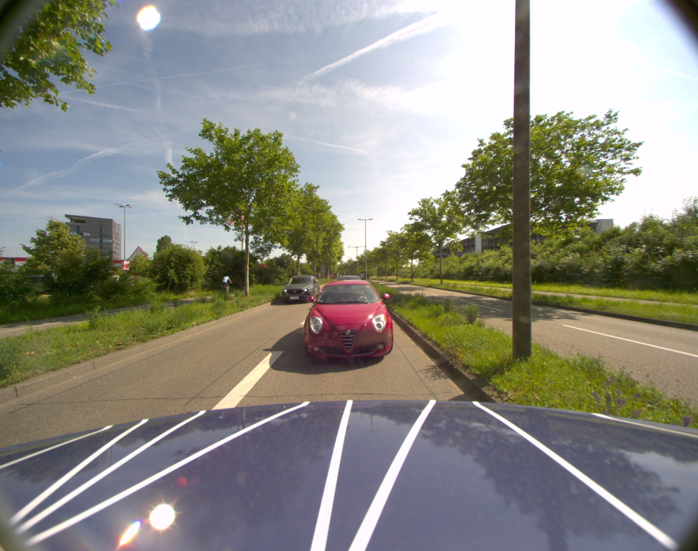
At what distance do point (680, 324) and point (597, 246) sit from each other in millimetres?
25362

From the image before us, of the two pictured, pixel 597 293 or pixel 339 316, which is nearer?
pixel 339 316

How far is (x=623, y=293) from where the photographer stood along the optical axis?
55.1 feet

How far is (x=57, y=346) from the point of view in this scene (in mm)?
5445

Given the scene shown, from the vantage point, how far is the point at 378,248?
75.8 metres

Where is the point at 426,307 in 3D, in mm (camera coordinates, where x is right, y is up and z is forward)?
(2820, -1073, 9117)

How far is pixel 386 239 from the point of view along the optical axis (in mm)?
62524

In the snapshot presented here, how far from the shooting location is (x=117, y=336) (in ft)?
21.2

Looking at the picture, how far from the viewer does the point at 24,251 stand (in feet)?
56.5

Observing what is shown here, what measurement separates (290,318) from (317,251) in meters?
32.0

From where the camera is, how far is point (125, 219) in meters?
36.1

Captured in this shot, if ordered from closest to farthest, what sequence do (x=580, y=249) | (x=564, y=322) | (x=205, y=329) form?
(x=205, y=329) < (x=564, y=322) < (x=580, y=249)

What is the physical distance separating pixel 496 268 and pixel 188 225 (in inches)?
1526

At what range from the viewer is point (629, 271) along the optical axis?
20.2 meters

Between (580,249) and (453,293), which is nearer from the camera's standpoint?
(453,293)

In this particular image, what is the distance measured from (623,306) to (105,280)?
1014 inches

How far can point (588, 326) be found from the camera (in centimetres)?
796

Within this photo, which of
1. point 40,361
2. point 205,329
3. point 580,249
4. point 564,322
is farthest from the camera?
point 580,249

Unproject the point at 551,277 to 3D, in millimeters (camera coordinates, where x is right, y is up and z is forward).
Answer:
(22529, 88, 27528)

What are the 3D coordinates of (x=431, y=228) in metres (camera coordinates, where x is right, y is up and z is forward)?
(10.64, 6.44, 32.00)

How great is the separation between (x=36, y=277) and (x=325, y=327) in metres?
15.1

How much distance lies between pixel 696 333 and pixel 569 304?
4.64 meters

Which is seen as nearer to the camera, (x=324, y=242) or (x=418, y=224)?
(x=418, y=224)
